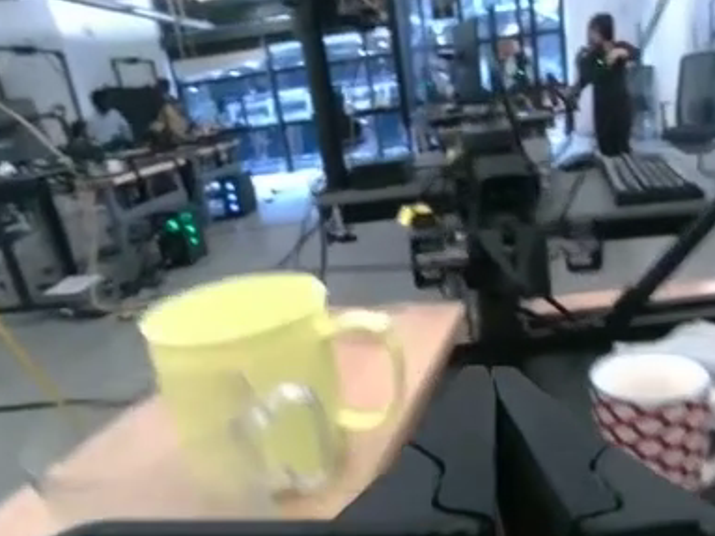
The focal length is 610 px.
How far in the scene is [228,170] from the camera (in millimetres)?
5575

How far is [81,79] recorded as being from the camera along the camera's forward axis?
520.9 cm

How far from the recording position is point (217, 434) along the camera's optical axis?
10.18 inches

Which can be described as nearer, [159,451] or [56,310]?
[159,451]

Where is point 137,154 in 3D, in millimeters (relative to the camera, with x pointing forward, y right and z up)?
(5205, -1764, 919)

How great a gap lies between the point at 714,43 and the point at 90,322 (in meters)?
4.94

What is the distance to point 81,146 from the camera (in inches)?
195.93

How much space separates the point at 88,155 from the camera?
4.97 m

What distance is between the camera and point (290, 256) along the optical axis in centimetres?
456.9

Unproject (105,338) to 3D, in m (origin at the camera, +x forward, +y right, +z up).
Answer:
(3.779, -1.479, -0.426)

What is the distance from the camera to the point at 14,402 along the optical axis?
3.08m

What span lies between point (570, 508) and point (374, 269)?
3.73 metres

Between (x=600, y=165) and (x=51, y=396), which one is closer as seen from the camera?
(x=600, y=165)

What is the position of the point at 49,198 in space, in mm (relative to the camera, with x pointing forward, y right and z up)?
(4716, -2215, 496)

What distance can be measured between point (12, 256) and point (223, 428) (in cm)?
500.3

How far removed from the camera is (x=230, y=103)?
5.46m

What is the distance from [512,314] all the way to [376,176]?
1.928ft

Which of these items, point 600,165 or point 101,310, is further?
point 101,310

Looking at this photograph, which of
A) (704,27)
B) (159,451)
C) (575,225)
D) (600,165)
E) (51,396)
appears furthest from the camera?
(704,27)

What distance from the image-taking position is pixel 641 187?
1102 mm

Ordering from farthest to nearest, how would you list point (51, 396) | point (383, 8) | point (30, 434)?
point (51, 396) > point (30, 434) > point (383, 8)

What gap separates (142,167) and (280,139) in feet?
3.79

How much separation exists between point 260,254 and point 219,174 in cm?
118.4
